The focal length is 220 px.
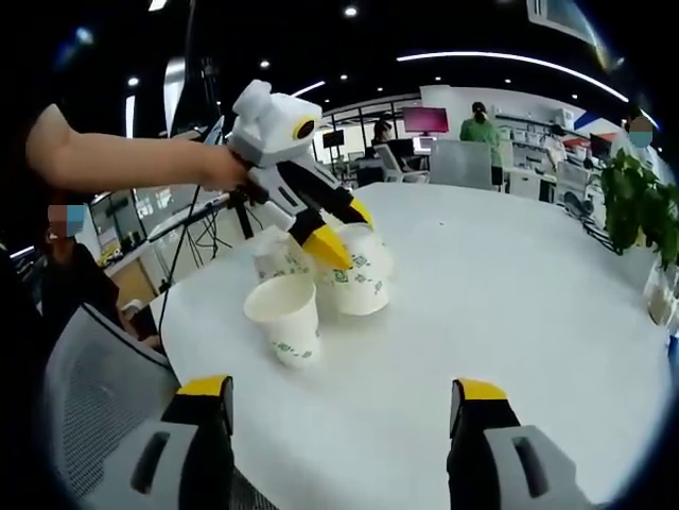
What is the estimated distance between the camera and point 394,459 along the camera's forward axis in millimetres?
130

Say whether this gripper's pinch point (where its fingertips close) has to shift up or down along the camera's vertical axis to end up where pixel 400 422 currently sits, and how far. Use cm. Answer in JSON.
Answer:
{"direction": "down", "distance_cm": 7.5}

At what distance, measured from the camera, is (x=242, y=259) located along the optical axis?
52.7cm

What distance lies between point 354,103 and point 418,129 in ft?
10.53

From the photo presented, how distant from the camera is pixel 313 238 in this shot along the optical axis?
0.649 feet

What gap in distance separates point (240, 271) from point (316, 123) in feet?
1.25

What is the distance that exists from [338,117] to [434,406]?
637.6 cm

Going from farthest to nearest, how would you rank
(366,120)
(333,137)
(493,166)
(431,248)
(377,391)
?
(366,120)
(333,137)
(493,166)
(431,248)
(377,391)

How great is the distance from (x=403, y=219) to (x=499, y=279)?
1.129ft

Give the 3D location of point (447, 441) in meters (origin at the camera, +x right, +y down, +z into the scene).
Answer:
(0.089, 0.140, 0.131)

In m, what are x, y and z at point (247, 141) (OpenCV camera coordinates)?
(-0.085, -0.120, 0.165)

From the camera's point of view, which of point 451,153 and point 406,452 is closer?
point 406,452

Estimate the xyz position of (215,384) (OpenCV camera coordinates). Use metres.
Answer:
(-0.061, 0.054, 0.087)

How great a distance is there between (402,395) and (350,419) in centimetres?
5.3

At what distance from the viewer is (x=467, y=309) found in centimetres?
26.1

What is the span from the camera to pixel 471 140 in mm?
1641

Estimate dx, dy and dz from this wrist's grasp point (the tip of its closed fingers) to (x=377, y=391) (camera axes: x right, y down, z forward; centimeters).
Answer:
(2.4, 5.8, 6.5)

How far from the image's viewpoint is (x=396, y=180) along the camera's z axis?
2.13 meters

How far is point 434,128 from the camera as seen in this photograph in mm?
2231

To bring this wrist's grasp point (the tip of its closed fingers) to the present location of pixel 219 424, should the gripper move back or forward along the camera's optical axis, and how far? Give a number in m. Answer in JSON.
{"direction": "back", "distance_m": 0.064}

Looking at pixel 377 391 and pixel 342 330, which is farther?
pixel 342 330

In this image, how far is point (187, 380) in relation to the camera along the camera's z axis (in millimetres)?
218

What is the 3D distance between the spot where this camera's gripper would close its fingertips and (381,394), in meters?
0.09

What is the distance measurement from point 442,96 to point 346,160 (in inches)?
110.86

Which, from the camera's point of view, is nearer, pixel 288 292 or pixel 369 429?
pixel 369 429

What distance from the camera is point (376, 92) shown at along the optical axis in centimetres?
394.9

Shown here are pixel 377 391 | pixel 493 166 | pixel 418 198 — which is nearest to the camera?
pixel 377 391
